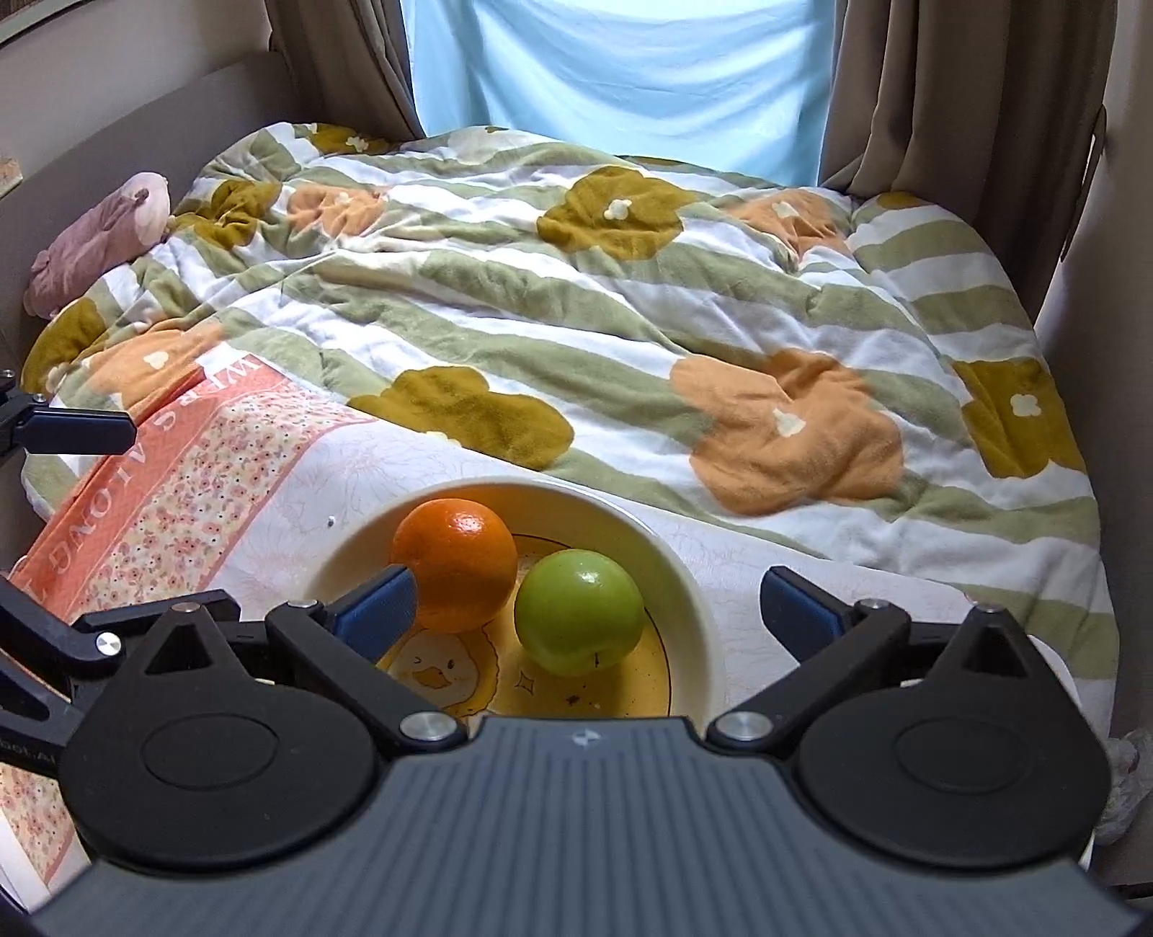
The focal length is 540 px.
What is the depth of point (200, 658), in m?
0.067
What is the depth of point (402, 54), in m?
1.161
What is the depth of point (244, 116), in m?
1.064
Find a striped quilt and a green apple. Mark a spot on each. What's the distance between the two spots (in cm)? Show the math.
Striped quilt: pixel (818, 372), depth ~ 62.3 cm
Green apple: pixel (578, 613), depth ~ 20.6 cm
Difference across the image ~ 33.4 cm
Depth difference = 62.3 - 20.6 = 41.7 cm
Straight-line distance = sqrt(difference across the image**2 + depth difference**2) = sqrt(33.4**2 + 41.7**2) = 53.4 cm
